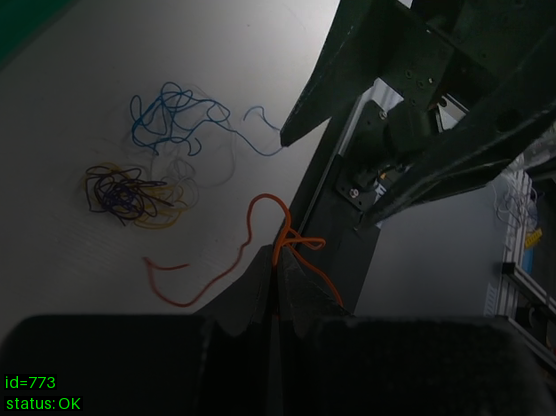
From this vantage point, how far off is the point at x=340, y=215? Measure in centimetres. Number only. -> 53.1
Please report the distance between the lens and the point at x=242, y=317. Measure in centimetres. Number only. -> 7.5
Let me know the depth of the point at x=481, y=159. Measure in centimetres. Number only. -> 17.0
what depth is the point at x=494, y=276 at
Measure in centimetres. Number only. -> 75.2
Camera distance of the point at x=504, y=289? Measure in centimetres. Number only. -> 77.0
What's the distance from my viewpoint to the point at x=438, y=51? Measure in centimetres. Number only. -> 17.8
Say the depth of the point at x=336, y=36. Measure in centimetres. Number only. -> 17.8
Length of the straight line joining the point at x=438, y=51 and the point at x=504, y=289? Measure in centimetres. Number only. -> 77.6
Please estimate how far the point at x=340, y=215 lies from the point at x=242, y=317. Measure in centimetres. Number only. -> 46.8
